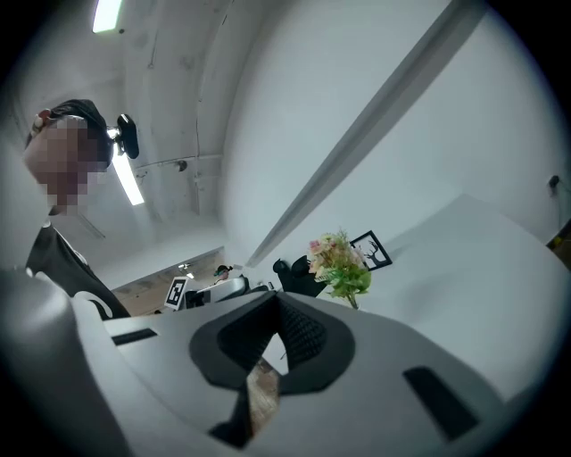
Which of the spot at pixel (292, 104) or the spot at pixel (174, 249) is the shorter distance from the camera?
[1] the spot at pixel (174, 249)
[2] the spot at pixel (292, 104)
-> [2]
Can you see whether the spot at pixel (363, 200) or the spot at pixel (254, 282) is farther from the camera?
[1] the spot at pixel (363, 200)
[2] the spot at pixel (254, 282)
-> [2]
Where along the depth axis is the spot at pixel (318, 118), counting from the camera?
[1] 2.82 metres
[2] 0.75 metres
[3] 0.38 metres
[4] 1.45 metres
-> [2]
